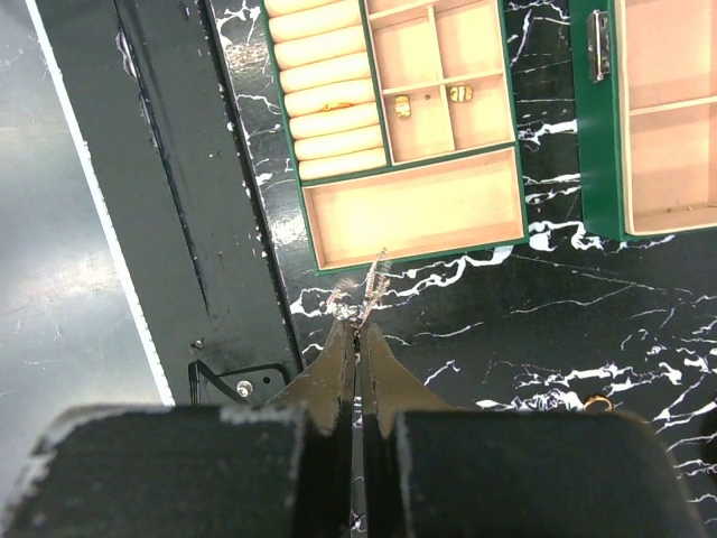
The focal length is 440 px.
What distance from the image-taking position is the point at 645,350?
1.102 ft

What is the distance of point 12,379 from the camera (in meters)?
0.399

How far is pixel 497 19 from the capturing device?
276 millimetres

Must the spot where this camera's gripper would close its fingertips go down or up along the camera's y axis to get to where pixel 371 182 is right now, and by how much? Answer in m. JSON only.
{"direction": "up", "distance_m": 0.087}

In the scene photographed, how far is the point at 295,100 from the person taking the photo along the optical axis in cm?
30.2

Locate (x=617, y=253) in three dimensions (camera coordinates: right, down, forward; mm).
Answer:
(188, -15, 322)

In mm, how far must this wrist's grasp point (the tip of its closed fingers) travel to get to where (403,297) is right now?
200

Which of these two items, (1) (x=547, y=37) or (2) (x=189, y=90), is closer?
(1) (x=547, y=37)

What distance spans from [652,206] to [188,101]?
34.6 cm

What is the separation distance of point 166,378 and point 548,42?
1.303 feet

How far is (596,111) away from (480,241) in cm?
10.9

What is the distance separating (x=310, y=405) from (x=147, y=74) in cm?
33.7

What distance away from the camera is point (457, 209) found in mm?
322

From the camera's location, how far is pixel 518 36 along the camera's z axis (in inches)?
11.66

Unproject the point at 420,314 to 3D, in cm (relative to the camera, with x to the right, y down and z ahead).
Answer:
(4.6, 3.2, 34.8)

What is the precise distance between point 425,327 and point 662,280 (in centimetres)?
18.0

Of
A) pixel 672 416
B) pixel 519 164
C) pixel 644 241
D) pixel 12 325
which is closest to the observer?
pixel 519 164

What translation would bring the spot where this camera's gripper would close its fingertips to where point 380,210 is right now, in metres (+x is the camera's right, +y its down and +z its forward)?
(0.015, -0.067, 0.180)

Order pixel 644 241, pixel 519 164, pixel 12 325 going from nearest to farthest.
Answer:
pixel 519 164 → pixel 644 241 → pixel 12 325

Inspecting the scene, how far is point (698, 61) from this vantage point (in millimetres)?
283

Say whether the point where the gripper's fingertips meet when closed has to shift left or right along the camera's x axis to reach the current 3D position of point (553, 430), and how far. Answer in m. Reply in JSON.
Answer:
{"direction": "right", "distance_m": 0.016}

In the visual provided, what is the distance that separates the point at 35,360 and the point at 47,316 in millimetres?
46

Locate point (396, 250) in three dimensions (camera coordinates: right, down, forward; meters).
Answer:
(0.025, -0.018, 0.333)

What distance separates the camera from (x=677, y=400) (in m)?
0.343

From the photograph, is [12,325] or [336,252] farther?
[12,325]

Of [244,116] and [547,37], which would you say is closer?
[547,37]

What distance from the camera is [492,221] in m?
0.322
